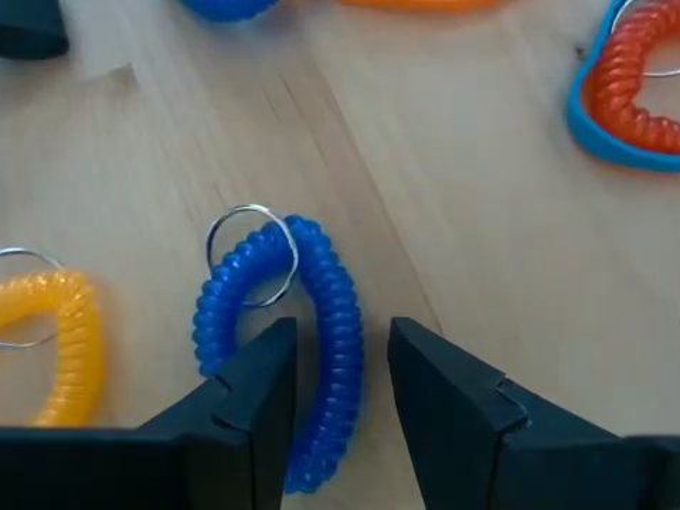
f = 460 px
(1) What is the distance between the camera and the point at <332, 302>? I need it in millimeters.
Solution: 103
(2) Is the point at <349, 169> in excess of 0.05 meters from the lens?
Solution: yes
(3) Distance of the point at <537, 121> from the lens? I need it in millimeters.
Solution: 121
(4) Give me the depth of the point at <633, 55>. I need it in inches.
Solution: 4.6
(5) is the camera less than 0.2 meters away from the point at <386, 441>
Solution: yes
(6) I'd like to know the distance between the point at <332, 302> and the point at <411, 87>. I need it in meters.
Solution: 0.060
